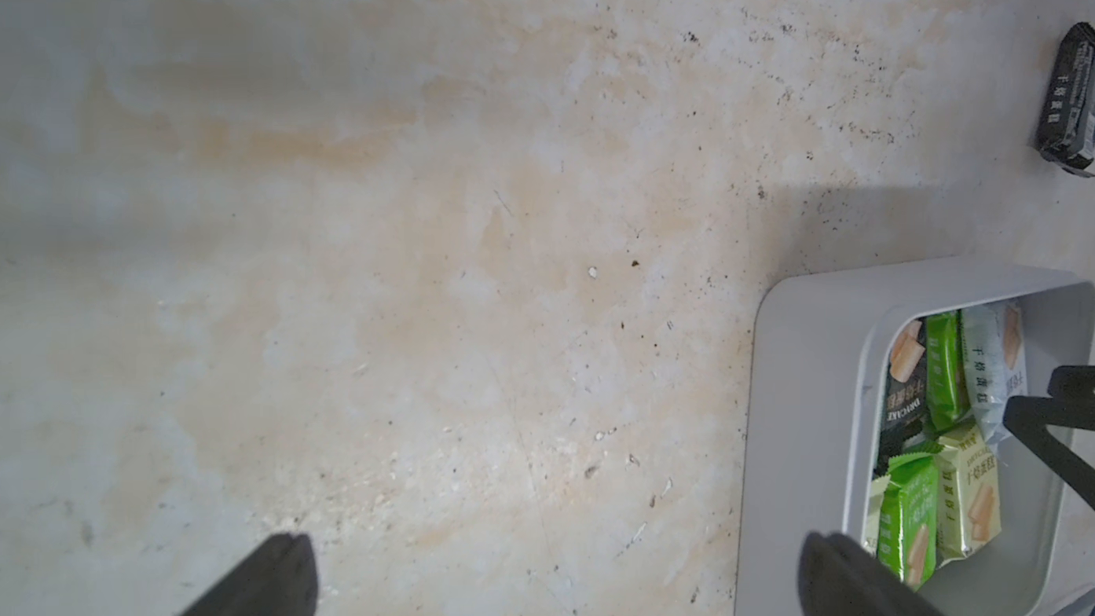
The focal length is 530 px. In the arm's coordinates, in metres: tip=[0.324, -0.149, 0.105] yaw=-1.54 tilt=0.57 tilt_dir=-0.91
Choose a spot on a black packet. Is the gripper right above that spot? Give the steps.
Black packet: pixel (1082, 76)
Where the gripper would land: (404, 359)
Gap right in the image ≈ 0.407 m
Gap up in the image ≈ 0.104 m
Image right, in the arm's axes = (cos(yaw), sin(yaw)) = (cos(-1.54), sin(-1.54)) = (0.031, -1.000)
Image up, in the arm's axes = (-sin(yaw), cos(yaw)) = (1.000, 0.031)
Move = gap right × image right + gap up × image up = 0.407 × (0.031, -1.000) + 0.104 × (1.000, 0.031) = (0.117, -0.404) m
Target = tip + move = (0.324, -0.149) + (0.117, -0.404) = (0.441, -0.553) m
Distance to move = √(0.117² + (-0.404)²) = 0.421 m
Lined up (within 0.02 m)? 0.421 ≥ 0.02, so no
